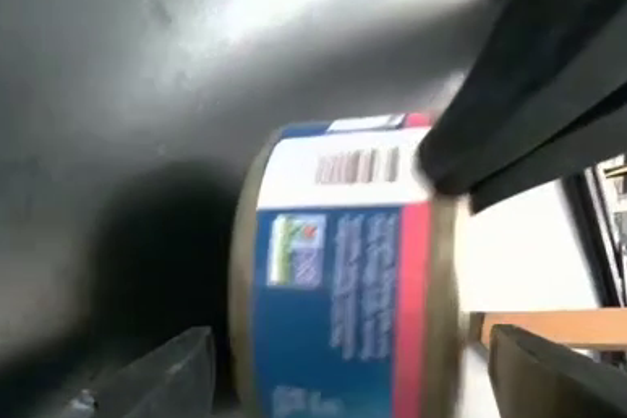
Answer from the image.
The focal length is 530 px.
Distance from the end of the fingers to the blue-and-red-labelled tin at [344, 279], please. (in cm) 2.1
